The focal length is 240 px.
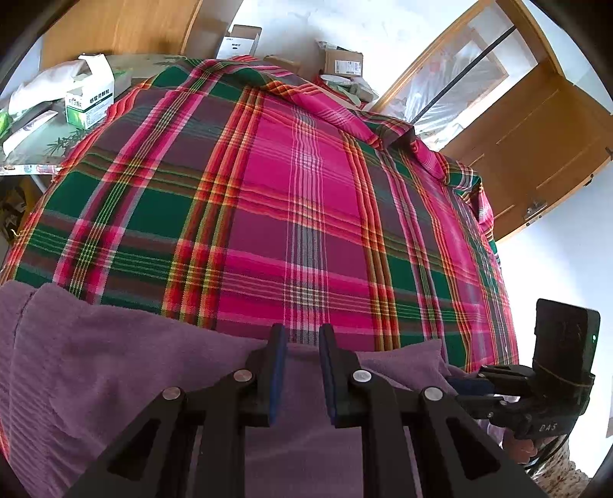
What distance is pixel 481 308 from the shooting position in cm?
28.3

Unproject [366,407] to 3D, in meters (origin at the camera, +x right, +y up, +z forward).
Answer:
(0.020, -0.044, 0.062)

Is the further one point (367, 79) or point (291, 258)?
point (367, 79)

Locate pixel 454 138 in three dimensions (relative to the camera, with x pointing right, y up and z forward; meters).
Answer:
(1.265, 1.084, 1.444)

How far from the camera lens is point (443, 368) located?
161 mm

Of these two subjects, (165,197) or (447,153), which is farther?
(447,153)

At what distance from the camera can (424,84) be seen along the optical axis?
3.624 feet

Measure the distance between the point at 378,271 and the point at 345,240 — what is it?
0.130 feet

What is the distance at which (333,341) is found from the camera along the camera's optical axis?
9.9 centimetres

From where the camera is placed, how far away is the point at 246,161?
0.175m

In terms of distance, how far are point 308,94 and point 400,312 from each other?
31.2cm

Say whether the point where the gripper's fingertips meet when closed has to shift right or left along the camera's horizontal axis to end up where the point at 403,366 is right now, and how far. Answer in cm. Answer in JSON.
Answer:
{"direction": "right", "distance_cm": 6.7}

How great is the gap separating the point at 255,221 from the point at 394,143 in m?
0.323

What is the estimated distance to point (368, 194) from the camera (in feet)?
0.782

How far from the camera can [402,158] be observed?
0.356 meters

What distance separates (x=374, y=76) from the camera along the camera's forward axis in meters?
0.935

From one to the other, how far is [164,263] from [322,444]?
0.430ft

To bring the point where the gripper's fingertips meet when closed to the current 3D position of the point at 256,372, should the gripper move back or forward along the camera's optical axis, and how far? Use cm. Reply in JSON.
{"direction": "back", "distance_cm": 5.3}

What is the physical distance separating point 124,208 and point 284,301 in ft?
0.395

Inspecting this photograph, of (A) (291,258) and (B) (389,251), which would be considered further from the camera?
(B) (389,251)

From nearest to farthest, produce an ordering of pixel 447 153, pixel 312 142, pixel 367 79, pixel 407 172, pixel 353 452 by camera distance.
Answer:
pixel 353 452 < pixel 312 142 < pixel 407 172 < pixel 367 79 < pixel 447 153

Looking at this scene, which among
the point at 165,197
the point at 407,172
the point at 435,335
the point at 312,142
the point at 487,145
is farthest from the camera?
the point at 487,145

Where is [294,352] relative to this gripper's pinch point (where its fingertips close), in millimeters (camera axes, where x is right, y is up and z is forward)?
(-5, -11, -10)

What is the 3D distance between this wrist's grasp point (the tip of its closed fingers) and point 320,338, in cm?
2.6

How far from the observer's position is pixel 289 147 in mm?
209

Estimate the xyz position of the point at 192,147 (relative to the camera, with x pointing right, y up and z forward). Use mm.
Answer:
(-89, 96, 154)

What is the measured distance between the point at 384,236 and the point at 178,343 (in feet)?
0.645
